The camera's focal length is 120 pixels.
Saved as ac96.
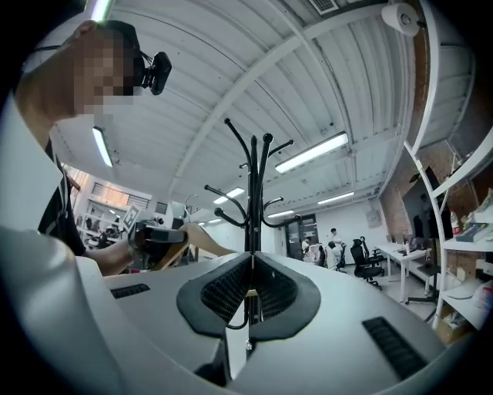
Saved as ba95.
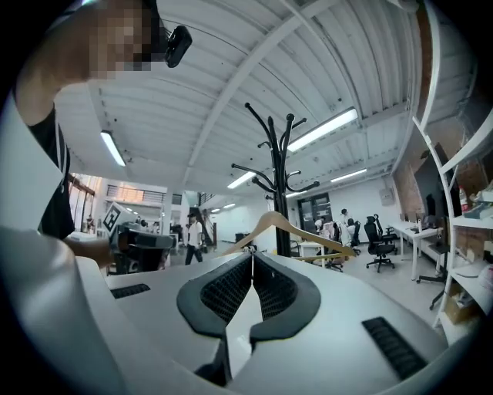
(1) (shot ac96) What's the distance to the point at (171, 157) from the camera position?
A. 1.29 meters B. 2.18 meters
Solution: B. 2.18 meters
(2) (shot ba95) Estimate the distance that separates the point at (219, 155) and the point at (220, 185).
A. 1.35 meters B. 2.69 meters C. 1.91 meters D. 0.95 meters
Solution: C. 1.91 meters
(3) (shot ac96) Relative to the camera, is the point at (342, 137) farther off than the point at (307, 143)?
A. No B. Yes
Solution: A. No
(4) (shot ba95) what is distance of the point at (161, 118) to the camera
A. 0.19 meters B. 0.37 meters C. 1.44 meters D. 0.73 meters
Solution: C. 1.44 meters
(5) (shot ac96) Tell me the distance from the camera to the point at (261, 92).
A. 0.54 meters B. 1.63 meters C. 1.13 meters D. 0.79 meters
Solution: C. 1.13 meters
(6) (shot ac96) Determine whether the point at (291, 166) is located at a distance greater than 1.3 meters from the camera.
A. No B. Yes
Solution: B. Yes
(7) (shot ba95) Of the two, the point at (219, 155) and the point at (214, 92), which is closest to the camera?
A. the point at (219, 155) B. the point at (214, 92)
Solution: B. the point at (214, 92)
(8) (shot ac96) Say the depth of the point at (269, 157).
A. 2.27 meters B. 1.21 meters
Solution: A. 2.27 meters
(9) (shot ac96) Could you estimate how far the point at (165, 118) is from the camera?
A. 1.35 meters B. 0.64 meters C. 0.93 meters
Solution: A. 1.35 meters
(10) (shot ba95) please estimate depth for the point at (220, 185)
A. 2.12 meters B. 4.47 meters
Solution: B. 4.47 meters
